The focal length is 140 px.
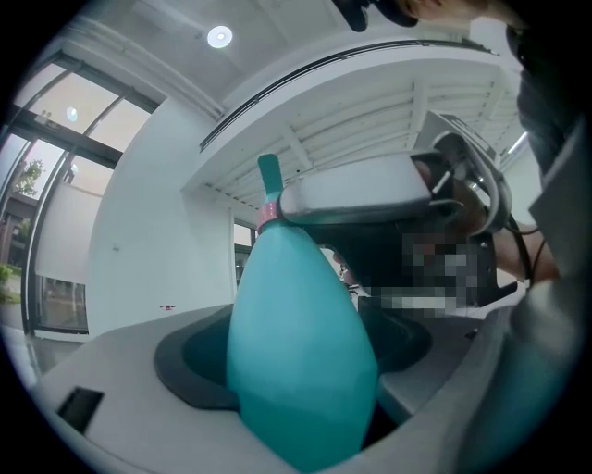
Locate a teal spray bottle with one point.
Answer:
(302, 352)

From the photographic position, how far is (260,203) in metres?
3.10
